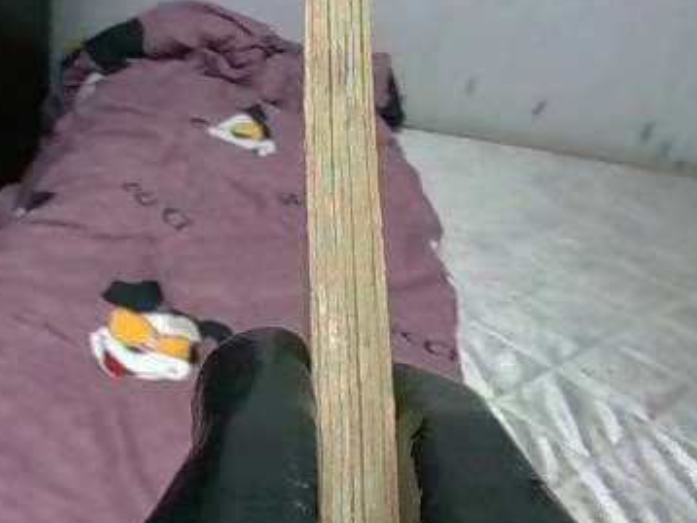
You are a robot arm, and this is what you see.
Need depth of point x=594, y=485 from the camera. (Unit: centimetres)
Point x=594, y=485 sits about 58.7 cm away.
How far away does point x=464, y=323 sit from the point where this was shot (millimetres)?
The depth is 771 mm.
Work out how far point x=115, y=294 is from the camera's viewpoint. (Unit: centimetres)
Depth: 65.9 cm.
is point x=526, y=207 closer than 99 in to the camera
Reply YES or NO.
YES
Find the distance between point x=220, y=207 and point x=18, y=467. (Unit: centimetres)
I'd say 41.9 cm.
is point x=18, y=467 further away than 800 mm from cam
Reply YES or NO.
NO
